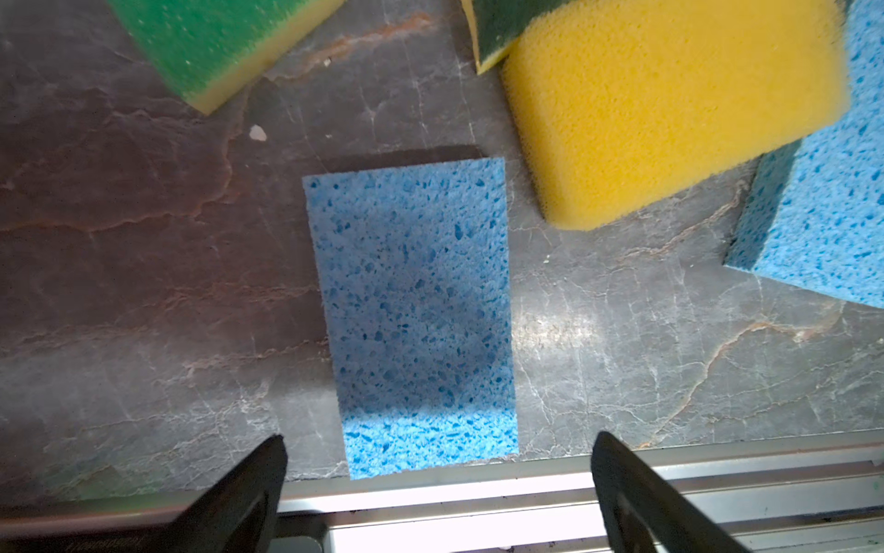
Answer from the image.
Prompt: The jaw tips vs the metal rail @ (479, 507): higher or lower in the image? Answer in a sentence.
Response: The jaw tips are higher in the image.

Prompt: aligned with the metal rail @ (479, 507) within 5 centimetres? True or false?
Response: false

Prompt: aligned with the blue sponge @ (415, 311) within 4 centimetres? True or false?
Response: true

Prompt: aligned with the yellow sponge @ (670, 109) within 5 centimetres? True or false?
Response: false

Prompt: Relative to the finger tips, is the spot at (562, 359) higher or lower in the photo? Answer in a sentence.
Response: The spot at (562, 359) is higher in the photo.

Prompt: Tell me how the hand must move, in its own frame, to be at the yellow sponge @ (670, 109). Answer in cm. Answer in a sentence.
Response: Move the gripper 8.2 centimetres right, 8.7 centimetres up and 6.1 centimetres forward.

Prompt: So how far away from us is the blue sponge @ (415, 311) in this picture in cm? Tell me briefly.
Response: Around 12.7 centimetres.

